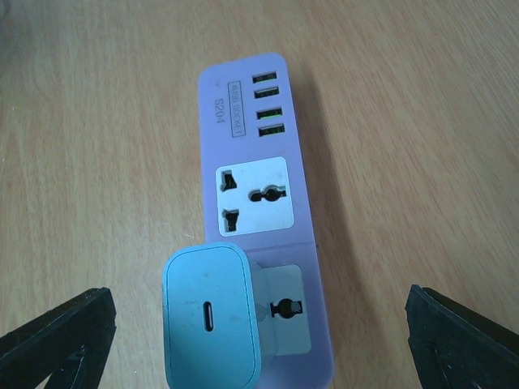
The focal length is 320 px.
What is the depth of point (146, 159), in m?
0.20
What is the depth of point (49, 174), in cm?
21.1
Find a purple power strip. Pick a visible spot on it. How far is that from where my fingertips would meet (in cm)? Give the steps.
Where the fingertips would meet: at (259, 305), depth ≈ 9.5 cm
Purple power strip: at (231, 141), depth ≈ 15.7 cm
Ahead = object depth - fingertip depth = 15.7 - 9.5 = 6.2 cm
Right of the fingertips ≈ -1.3 cm
Down from the fingertips ≈ -5.9 cm
Total distance = sqrt(ahead^2 + right^2 + down^2) = sqrt(6.2^2 + (-1.3)^2 + (-5.9)^2) = 8.7 cm
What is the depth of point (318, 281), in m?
0.13
